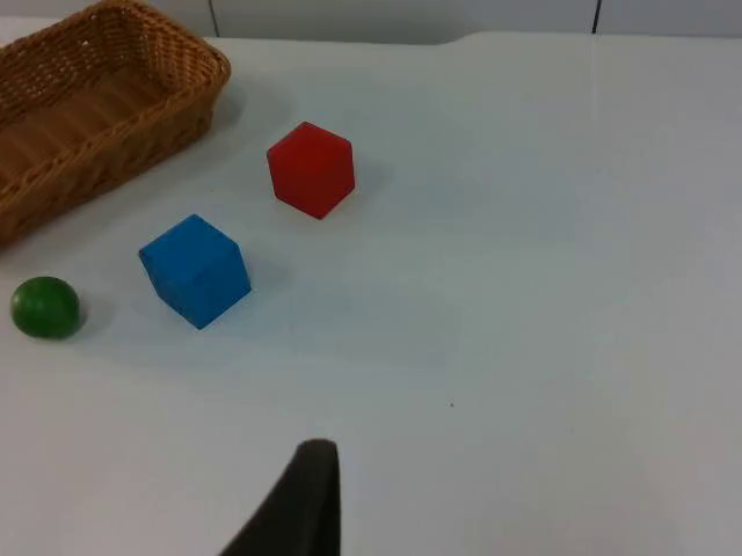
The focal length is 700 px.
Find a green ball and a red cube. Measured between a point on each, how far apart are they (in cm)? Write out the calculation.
Green ball: pixel (44, 304), depth ≈ 47.4 cm
Red cube: pixel (310, 162), depth ≈ 53.8 cm
Gap across the image ≈ 20.2 cm
Depth gap = 53.8 − 47.4 = 6.4 cm
Straight-line distance = √(gap across the image² + depth gap²) = √(20.2² + 6.4²) = 21.2 cm
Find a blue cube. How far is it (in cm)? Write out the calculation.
Location: (194, 265)
Opposite edges: (169, 229), (225, 310)
Span in the image = √((225 − 169)² + (310 − 229)²) = 98 px
Actual span ≈ 6.8 cm
Distance from the camera = focal length × actual span ÷ span in the image = 700 × 6.8 ÷ 98 = 48.6 cm
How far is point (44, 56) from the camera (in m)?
0.655
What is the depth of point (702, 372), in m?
0.450
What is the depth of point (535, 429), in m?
0.430
